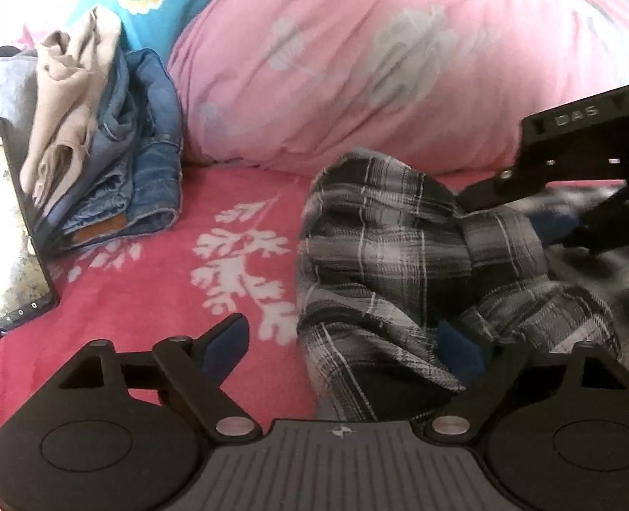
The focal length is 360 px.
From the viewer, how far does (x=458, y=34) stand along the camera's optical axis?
26.8 centimetres

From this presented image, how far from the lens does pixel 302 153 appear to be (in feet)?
1.12

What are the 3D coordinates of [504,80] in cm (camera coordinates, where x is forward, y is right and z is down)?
(28.0, 17.4, -16.2)

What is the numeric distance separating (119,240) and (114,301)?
0.08 meters

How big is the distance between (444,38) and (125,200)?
31.1 cm

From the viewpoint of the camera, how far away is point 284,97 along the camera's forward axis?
0.999 feet

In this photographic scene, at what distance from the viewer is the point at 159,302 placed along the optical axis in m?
0.23

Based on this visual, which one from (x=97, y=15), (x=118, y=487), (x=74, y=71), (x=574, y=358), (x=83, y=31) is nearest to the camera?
(x=118, y=487)

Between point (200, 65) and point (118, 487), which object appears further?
point (200, 65)

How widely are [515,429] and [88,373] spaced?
0.10 m

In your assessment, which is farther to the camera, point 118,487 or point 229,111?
point 229,111

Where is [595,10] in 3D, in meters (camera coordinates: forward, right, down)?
(0.304, 0.380, -0.334)

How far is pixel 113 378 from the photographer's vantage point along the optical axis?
0.08m

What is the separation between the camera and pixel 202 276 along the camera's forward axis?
24.7 centimetres

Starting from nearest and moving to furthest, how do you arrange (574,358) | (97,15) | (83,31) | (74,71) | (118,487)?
(118,487)
(574,358)
(74,71)
(83,31)
(97,15)

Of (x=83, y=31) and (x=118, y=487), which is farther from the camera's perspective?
(x=83, y=31)

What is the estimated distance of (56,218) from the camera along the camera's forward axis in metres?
0.25

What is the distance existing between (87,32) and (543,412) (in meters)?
0.42

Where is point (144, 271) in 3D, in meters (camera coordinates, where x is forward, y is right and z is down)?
(0.254, -0.127, 0.013)

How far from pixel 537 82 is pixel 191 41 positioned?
34.0 cm

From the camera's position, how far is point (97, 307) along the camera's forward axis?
0.23 meters

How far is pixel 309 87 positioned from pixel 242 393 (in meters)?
0.25

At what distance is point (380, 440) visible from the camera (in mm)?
61
